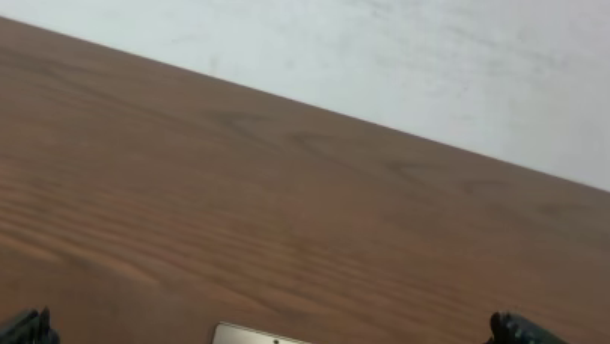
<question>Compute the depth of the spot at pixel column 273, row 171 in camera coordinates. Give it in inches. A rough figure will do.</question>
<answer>Close to 18 in.</answer>
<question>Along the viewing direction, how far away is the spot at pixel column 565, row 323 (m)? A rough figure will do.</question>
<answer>The spot at pixel column 565, row 323 sits about 0.41 m away.</answer>
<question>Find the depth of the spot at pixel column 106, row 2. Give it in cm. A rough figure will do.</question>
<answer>It's 55 cm away.</answer>
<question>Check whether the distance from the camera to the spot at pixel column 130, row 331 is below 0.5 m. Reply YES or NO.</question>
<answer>YES</answer>
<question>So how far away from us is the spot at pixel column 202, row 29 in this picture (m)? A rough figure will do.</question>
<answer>0.57 m.</answer>
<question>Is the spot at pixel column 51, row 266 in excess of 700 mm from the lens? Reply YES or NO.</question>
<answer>NO</answer>
